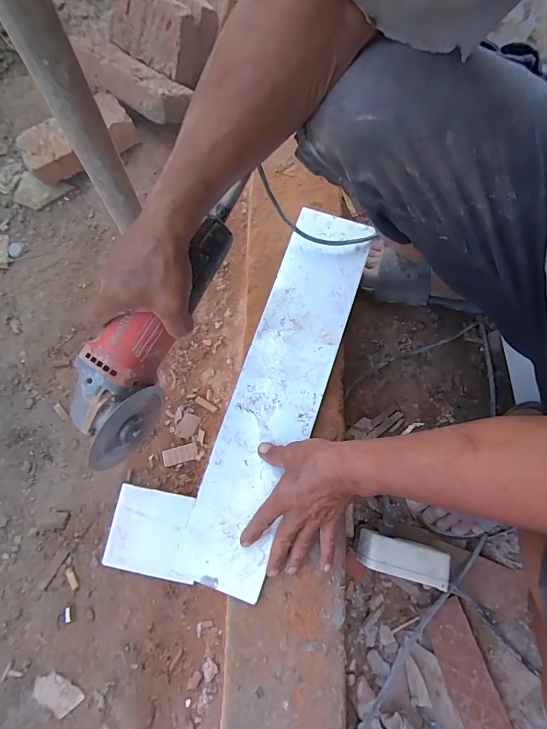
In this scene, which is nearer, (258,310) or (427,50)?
(427,50)

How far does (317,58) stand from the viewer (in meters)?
0.24

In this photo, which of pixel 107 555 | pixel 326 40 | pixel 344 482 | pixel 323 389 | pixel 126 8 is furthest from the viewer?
pixel 126 8

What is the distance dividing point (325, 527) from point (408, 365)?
29.7 cm

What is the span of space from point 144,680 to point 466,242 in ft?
2.06

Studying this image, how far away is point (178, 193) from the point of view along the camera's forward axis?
0.911 ft

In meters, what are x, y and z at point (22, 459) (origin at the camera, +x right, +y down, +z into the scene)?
(-0.387, 0.147, 0.561)

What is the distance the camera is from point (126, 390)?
34.5cm

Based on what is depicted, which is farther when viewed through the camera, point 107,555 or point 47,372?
point 47,372

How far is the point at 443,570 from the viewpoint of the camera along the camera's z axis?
1.475 ft

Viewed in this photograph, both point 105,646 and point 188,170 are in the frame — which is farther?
point 105,646

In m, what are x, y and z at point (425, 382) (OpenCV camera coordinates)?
(0.238, 0.027, 0.569)

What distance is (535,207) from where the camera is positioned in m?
0.29

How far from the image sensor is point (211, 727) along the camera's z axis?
0.46 meters

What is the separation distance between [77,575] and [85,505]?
9.6 cm

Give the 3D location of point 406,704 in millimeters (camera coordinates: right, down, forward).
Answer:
(173, 441, 471)

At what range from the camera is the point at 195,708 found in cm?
46.4

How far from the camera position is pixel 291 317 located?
48.0 cm

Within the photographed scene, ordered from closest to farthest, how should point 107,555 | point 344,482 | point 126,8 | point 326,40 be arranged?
point 326,40 → point 344,482 → point 107,555 → point 126,8

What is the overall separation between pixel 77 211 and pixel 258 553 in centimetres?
63.8

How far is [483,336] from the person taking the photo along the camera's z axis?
59.7 centimetres

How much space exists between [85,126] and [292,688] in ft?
2.05

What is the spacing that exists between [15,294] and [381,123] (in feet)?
2.06
